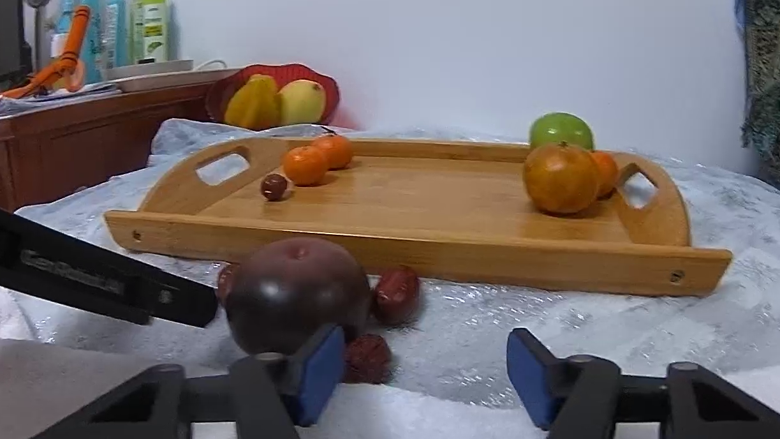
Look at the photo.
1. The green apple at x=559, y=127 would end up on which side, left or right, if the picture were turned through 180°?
left
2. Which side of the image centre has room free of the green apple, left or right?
left
